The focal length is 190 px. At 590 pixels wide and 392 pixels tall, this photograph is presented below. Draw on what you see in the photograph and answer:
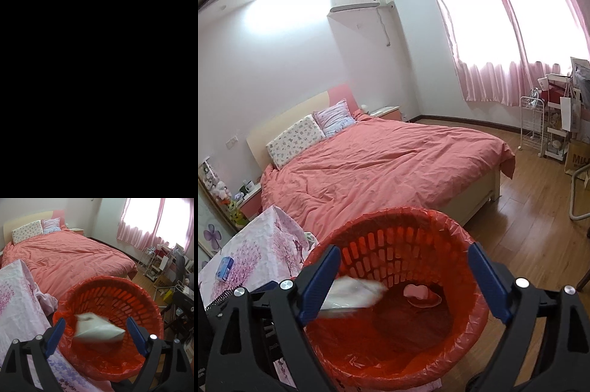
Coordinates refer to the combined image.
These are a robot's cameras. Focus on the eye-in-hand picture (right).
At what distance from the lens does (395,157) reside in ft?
3.486

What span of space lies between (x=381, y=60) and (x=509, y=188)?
2.458 meters

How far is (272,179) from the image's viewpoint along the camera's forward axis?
1.503 meters

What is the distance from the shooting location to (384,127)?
1.587 metres

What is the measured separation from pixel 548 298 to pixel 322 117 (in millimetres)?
2346

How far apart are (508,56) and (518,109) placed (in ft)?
2.100

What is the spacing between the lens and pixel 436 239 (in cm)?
28.3

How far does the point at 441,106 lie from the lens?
2.523 meters

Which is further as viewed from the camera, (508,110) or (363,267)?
(508,110)

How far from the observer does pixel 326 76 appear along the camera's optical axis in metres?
1.928

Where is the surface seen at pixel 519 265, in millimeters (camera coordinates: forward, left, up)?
(759, -645, -365)

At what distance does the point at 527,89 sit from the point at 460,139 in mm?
1298

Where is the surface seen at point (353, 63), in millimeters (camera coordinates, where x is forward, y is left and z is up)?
(2034, 587, 1820)

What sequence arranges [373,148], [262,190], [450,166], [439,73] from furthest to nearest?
[439,73] → [262,190] → [373,148] → [450,166]

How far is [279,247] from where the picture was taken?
34.5cm

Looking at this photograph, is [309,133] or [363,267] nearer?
[363,267]

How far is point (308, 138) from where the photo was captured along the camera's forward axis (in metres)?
1.861
